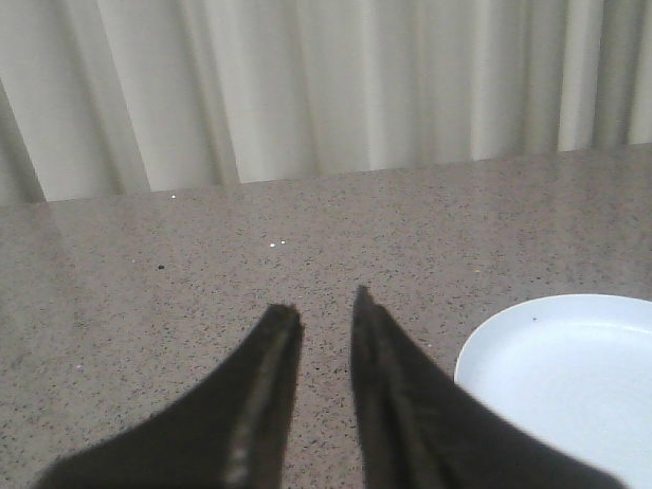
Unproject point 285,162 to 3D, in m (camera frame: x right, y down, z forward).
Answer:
(-0.055, -0.110, 0.693)

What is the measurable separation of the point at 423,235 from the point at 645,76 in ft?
1.169

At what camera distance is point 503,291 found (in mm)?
419

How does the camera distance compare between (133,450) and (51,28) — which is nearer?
(133,450)

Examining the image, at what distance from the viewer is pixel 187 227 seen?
23.68 inches

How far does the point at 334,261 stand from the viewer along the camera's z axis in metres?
0.491

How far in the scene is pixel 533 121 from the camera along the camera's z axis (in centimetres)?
65.7

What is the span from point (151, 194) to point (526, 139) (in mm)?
504

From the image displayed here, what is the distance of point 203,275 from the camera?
0.502 m

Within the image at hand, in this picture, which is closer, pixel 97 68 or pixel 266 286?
pixel 266 286

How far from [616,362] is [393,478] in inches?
12.40

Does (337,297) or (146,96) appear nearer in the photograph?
(337,297)

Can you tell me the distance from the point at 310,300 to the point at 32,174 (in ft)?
1.682

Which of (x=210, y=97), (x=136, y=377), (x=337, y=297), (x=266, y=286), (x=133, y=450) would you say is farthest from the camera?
(x=210, y=97)

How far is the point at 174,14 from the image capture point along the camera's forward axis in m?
0.621

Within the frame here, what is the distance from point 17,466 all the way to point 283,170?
1.496 feet

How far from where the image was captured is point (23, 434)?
0.353m

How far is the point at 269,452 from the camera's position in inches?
3.11

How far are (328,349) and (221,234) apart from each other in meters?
0.240

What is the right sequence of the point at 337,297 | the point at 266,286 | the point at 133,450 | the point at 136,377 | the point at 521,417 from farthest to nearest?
the point at 266,286, the point at 337,297, the point at 136,377, the point at 521,417, the point at 133,450

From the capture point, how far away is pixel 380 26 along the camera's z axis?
0.599m

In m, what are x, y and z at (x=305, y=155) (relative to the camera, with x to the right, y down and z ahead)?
(-0.028, -0.121, 0.698)

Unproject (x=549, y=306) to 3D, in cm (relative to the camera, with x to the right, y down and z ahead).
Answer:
(15.9, 4.4, 37.1)
